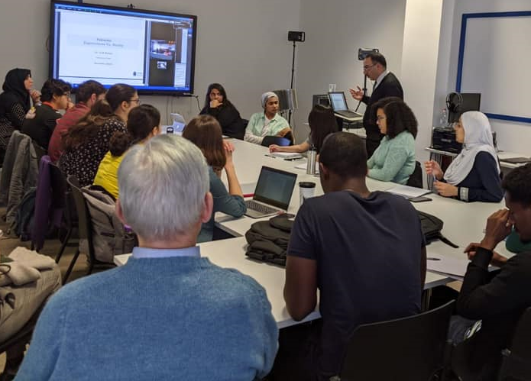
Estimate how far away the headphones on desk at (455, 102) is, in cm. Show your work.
Opposite edges: (455, 92), (454, 112)
True size ≈ 20.1 cm
Apparent size = √((455 − 454)² + (112 − 92)²) = 20 px
Focal length ≈ 610 px
Depth = focal length × true size / apparent size = 610 × 20.1 / 20 = 613.0 cm
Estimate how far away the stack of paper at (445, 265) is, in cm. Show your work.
Opposite edges: (427, 261), (466, 268)
True size ≈ 16.5 cm
Apparent size = √((466 − 427)² + (268 − 261)²) = 40 px
Depth = focal length × true size / apparent size = 610 × 16.5 / 40 = 251.6 cm
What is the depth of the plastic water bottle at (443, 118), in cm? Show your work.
Opposite edges: (443, 107), (443, 126)
True size ≈ 18.6 cm
Apparent size = 126 − 107 = 19 px
Depth = focal length × true size / apparent size = 610 × 18.6 / 19 = 597.2 cm
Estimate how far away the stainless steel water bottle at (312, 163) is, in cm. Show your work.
Opposite edges: (311, 148), (311, 175)
True size ≈ 18.5 cm
Apparent size = 175 − 148 = 27 px
Depth = focal length × true size / apparent size = 610 × 18.5 / 27 = 418.0 cm
